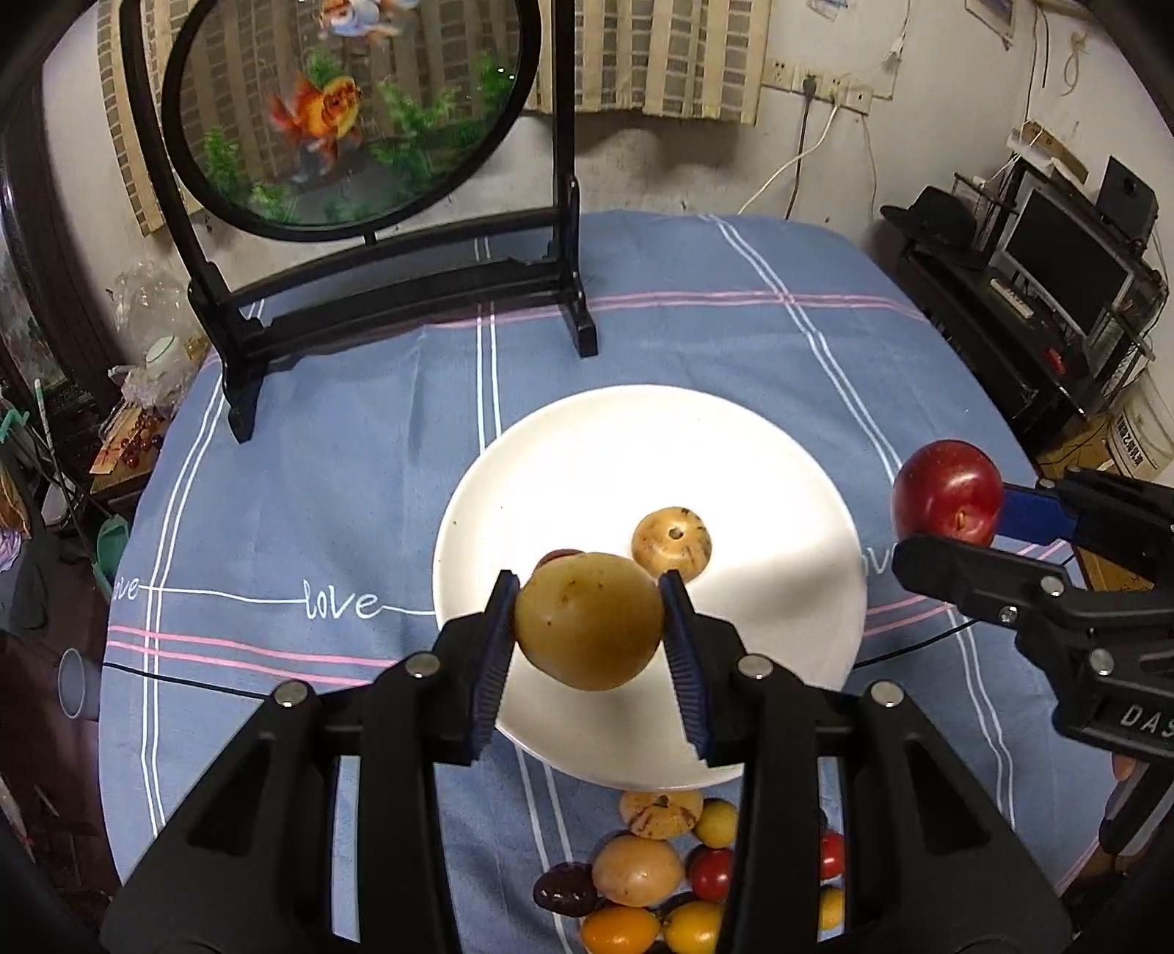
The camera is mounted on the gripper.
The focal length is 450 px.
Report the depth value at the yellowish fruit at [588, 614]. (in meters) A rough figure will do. about 0.10 m
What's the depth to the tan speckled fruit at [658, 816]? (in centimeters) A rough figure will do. about 17 cm
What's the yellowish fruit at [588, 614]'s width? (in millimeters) about 35 mm
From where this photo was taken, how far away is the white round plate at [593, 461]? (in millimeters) about 305 mm
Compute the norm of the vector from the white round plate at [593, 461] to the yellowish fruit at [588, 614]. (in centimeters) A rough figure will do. about 21 cm
